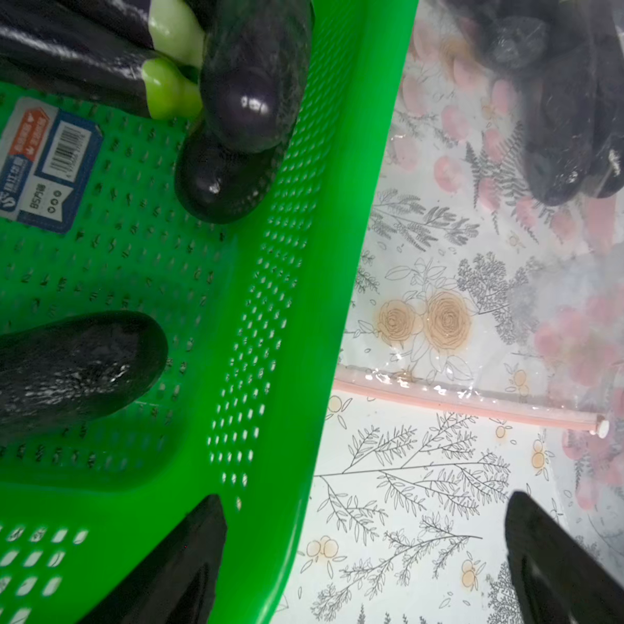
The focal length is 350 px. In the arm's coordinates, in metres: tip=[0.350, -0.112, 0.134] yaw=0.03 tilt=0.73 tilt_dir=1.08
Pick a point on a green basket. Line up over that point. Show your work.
Green basket: pixel (10, 534)
Spot straight below the gripper: (279, 434)
Error right in the picture ≈ -0.106 m
Error up in the picture ≈ -0.025 m
Picture right, in the arm's axes = (cos(yaw), sin(yaw)) = (cos(0.03), sin(0.03)) = (1.000, 0.030)
Picture up, in the arm's axes = (-sin(yaw), cos(yaw)) = (-0.030, 1.000)
Move = error right * picture right + error up * picture up = -0.106 * (1.000, 0.030) + (-0.025) * (-0.030, 1.000) = (-0.105, -0.028) m
Goal = tip + move = (0.350, -0.112) + (-0.105, -0.028) = (0.245, -0.140) m
Distance to move = sqrt((-0.105)^2 + (-0.028)^2) = 0.109 m
Lined up already (within 0.02 m)? 0.109 >= 0.02, so no
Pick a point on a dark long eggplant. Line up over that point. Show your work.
Dark long eggplant: pixel (24, 42)
Spot straight below the gripper: (279, 434)
Error right in the picture ≈ -0.113 m
Error up in the picture ≈ 0.155 m
Picture right, in the arm's axes = (cos(yaw), sin(yaw)) = (cos(0.03), sin(0.03)) = (1.000, 0.030)
Picture up, in the arm's axes = (-sin(yaw), cos(yaw)) = (-0.030, 1.000)
Move = error right * picture right + error up * picture up = -0.113 * (1.000, 0.030) + 0.155 * (-0.030, 1.000) = (-0.118, 0.152) m
Goal = tip + move = (0.350, -0.112) + (-0.118, 0.152) = (0.232, 0.040) m
Distance to move = sqrt((-0.118)^2 + 0.152^2) = 0.192 m
Lined up already (within 0.02 m)? 0.192 >= 0.02, so no
